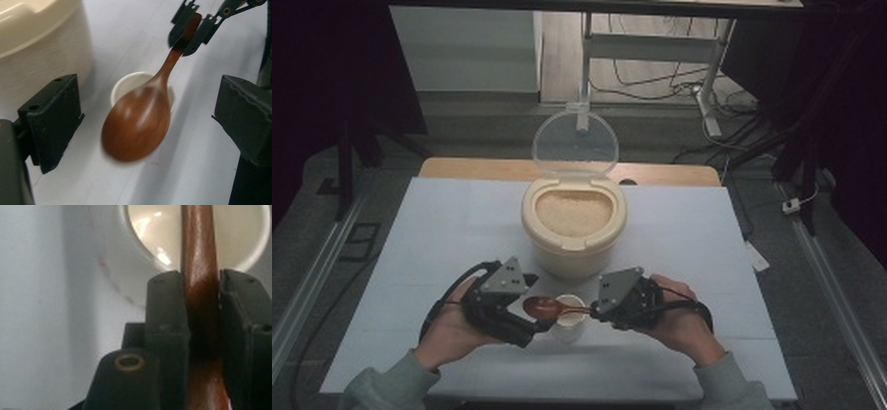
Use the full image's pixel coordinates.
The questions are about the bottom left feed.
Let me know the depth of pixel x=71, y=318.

about 0.199 metres

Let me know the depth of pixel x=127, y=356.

about 0.073 metres

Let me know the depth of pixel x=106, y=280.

about 0.205 metres

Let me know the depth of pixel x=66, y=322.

about 0.198 metres

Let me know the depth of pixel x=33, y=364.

about 0.192 metres

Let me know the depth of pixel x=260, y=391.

about 0.074 metres

